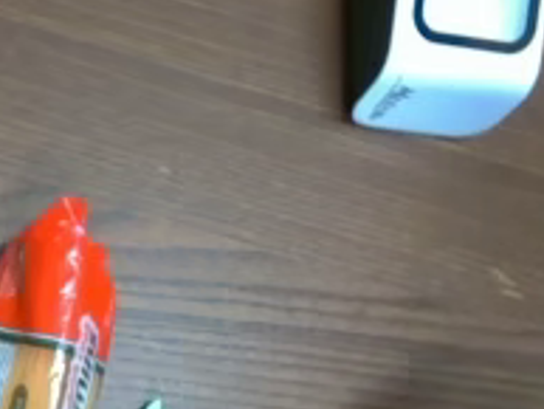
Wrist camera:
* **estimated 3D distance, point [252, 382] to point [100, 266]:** 4.4 inches
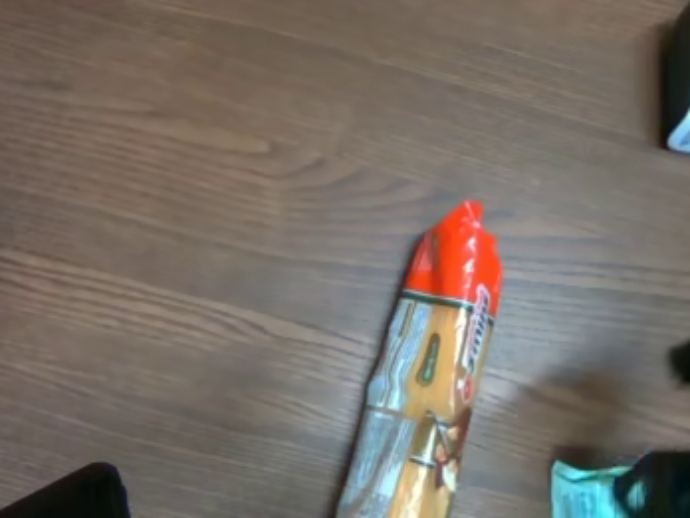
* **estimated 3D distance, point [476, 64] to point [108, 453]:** 15.1 inches
